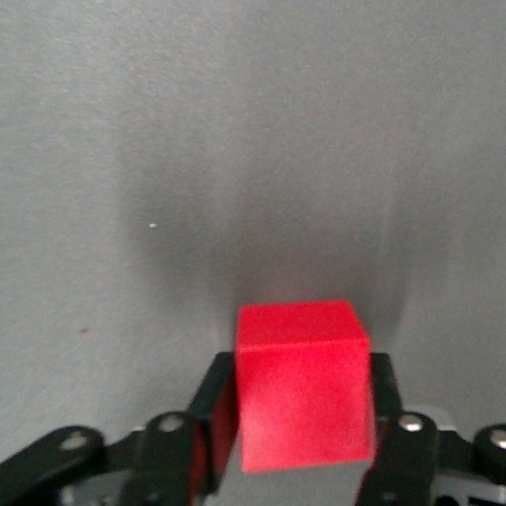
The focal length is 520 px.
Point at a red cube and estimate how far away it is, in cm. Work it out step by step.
Location: (302, 352)
Endpoints: (299, 302), (309, 464)
Span in the image = √((309 − 299)² + (464 − 302)²) = 162 px
Actual span ≈ 4.6 cm
Distance from the camera = focal length × actual span / span in the image = 520 × 4.6 / 162 = 14.8 cm
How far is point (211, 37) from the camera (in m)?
0.155
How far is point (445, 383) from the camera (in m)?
0.181
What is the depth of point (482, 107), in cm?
17.2
